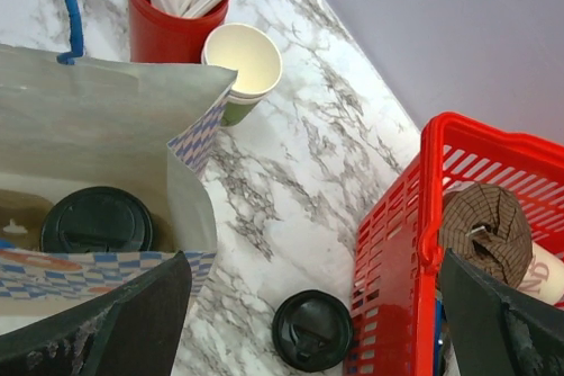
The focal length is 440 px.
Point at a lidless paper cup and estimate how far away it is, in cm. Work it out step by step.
Pixel: (244, 60)
Endpoints: (231, 23), (255, 104)
Size in pixels = sqrt((255 - 231)^2 + (104 - 23)^2) = 84 px
Real size: about 9.2 cm
Distance from the camera = focal length * real size / size in pixels = 440 * 9.2 / 84 = 48.2 cm
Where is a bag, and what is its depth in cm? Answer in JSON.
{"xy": [97, 220], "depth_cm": 37.2}
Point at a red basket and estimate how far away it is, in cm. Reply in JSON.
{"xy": [391, 307], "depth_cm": 42.9}
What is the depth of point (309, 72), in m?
0.679
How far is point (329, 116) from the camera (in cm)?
66.6
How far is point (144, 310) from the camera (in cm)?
11.2
